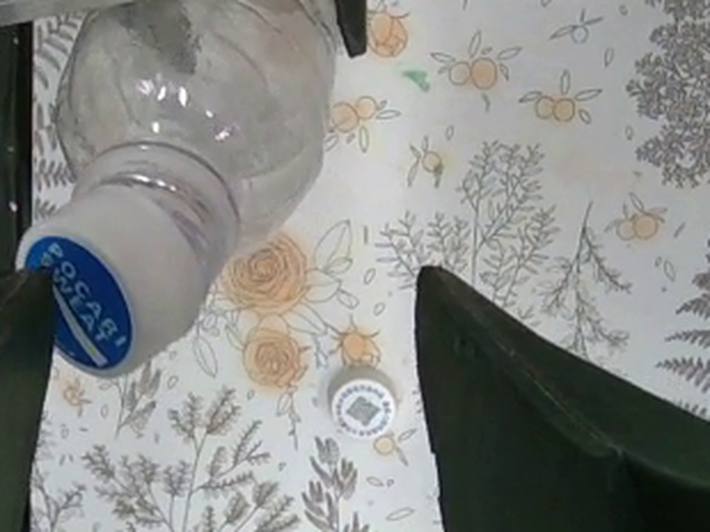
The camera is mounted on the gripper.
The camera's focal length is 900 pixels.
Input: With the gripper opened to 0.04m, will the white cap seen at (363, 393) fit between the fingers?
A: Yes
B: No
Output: A
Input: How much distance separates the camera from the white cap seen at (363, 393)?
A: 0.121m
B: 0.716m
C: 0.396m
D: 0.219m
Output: C
